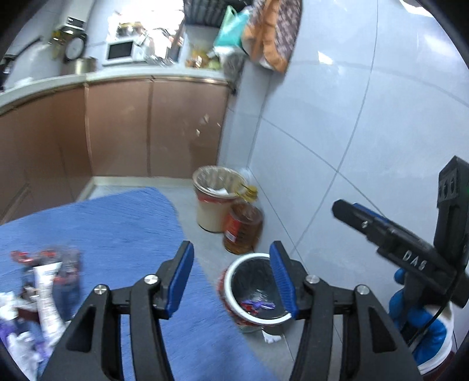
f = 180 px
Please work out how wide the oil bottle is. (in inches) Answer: 6.2 inches.
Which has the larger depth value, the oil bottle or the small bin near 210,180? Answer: The small bin.
